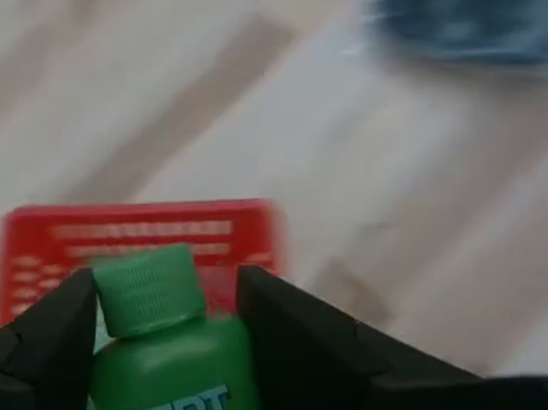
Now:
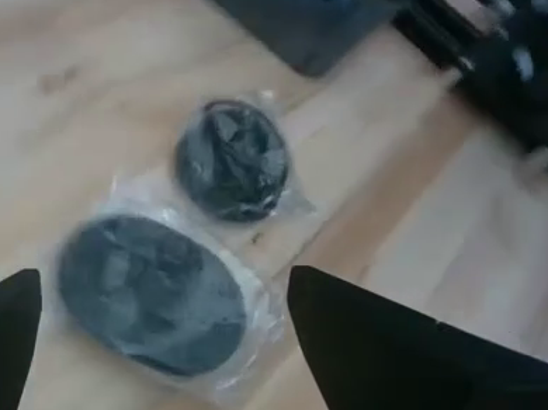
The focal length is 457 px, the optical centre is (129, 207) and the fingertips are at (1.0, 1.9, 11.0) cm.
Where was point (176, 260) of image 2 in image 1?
out of view
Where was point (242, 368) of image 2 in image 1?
out of view
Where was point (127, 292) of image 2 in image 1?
[460, 9]
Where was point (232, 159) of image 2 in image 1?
out of view
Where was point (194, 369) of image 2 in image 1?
out of view
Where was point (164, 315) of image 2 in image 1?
[511, 16]
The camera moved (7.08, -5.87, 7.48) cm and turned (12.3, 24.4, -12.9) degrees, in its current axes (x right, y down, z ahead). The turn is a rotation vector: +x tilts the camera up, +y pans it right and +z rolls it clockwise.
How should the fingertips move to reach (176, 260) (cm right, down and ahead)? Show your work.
Same point in image 1: out of view, so can't triangulate
Depth by eye ≈ 24.6 cm
Right of the camera = (x - centre x) * depth / focal length = (176 - 129) * 24.6 / 457 = 2.5 cm
Down from the camera = (y - centre y) * depth / focal length = (260 - 207) * 24.6 / 457 = 2.9 cm
Offset = (right, down, depth) - fingertips = (2.5, 2.9, 24.6) - (1.0, 1.9, 11.0) = (1.5, 1.0, 13.6) cm
Between the fingers? no
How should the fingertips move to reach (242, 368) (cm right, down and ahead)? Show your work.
Same point in image 1: out of view, so can't triangulate
Depth by eye ≈ 23.6 cm
Right of the camera = (x - centre x) * depth / focal length = (242 - 129) * 23.6 / 457 = 5.8 cm
Down from the camera = (y - centre y) * depth / focal length = (368 - 207) * 23.6 / 457 = 8.3 cm
Offset = (right, down, depth) - fingertips = (5.8, 8.3, 23.6) - (1.0, 1.9, 11.0) = (4.8, 6.4, 12.6) cm
Between the fingers? no
